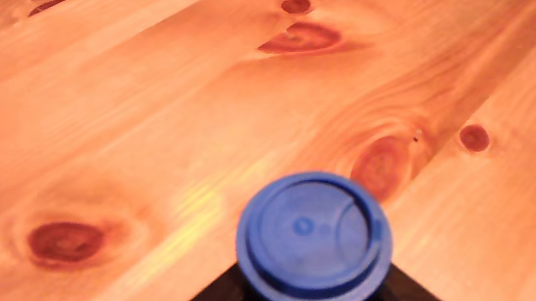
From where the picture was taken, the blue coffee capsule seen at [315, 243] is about 9.4 centimeters away.
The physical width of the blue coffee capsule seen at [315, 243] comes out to 3.3 centimeters.
